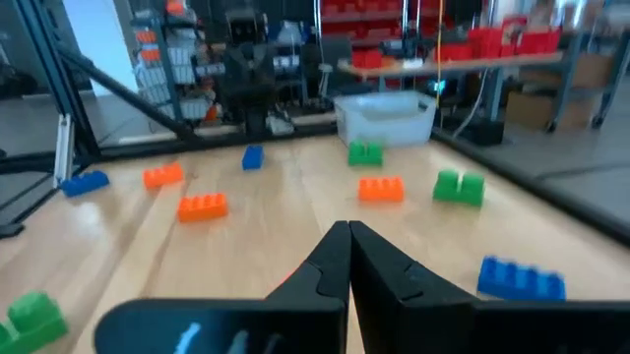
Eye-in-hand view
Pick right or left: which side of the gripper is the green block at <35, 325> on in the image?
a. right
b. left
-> b
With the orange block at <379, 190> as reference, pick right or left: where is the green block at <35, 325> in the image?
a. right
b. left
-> b
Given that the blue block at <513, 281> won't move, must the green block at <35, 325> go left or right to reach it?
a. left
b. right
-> b
